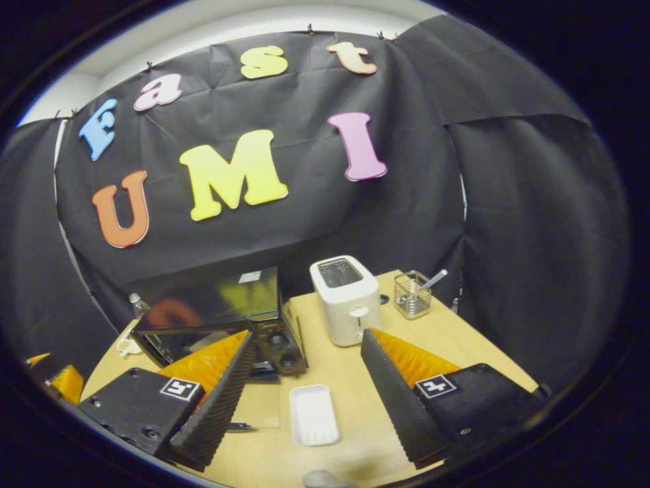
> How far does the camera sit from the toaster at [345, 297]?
Somewhere near 41.4 cm.
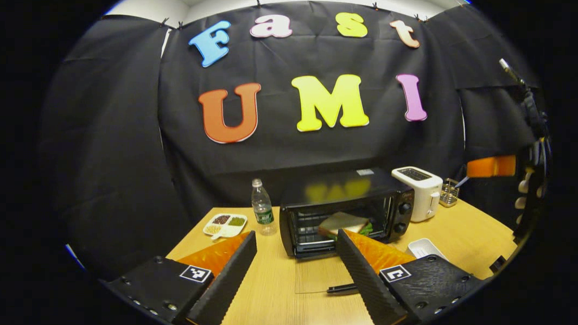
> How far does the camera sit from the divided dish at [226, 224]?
Somewhere near 53.4 cm.
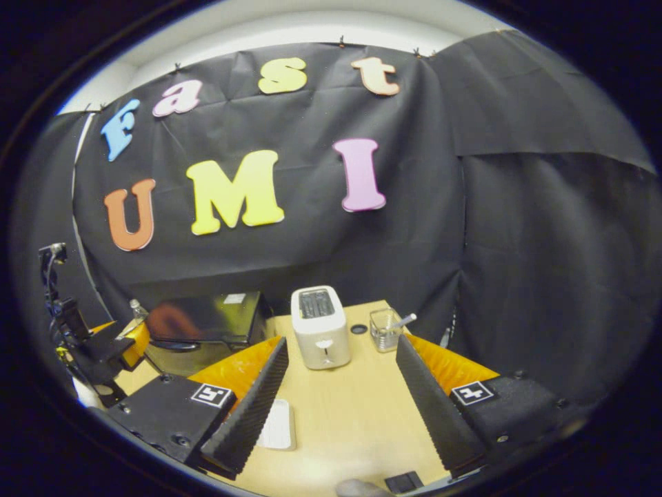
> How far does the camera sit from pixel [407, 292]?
Somewhere near 91.7 cm.
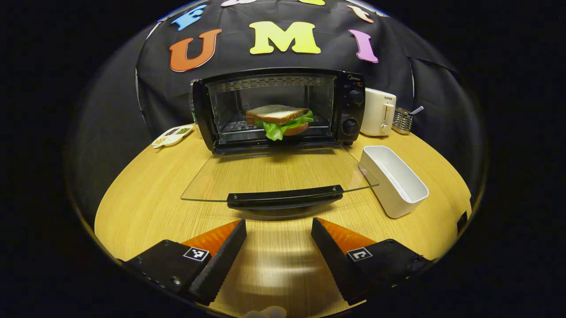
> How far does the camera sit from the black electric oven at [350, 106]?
Somewhere near 22.1 cm.
